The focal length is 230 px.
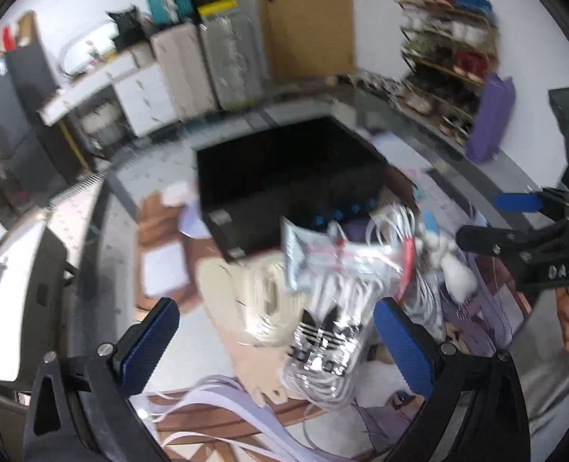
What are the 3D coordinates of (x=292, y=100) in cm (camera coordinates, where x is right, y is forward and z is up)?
(2.3, 55.8, 35.0)

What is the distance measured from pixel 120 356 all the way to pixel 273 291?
0.154 meters

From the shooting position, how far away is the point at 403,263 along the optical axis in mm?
157

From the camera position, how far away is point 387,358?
16.4 cm

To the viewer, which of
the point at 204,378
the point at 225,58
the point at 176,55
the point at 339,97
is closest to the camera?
the point at 204,378

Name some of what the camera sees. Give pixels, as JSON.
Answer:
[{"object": "open black bin", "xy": [290, 176]}]

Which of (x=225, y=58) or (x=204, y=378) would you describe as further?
(x=225, y=58)

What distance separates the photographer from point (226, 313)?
0.205 metres

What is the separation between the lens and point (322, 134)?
0.914 ft

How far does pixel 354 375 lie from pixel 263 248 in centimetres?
15.5

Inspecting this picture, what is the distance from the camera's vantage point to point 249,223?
21.0 centimetres

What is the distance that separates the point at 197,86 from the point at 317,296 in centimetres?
164.8

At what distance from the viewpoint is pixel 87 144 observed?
4.527ft

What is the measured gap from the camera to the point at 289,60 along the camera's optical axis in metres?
1.755

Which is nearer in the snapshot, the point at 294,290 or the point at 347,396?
the point at 347,396

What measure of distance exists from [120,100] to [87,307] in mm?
1609

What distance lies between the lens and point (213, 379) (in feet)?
0.543

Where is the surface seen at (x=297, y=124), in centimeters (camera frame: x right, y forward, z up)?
(1.6, 27.0, 13.3)
